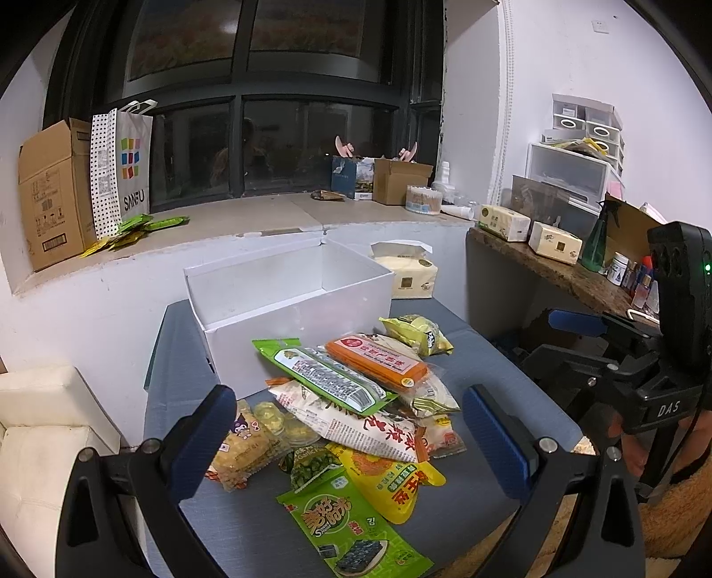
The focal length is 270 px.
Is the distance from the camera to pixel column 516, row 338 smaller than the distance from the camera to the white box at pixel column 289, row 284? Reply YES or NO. NO.
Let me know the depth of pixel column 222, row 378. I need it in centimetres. Roughly 30 centimetres from the viewpoint.
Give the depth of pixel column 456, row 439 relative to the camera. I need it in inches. Maybe 11 inches.
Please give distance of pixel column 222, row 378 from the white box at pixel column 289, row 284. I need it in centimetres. My estimate is 27 centimetres.
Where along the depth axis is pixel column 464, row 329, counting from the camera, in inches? Around 20 inches.
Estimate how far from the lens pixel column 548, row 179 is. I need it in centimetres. I'd say 69 centimetres.
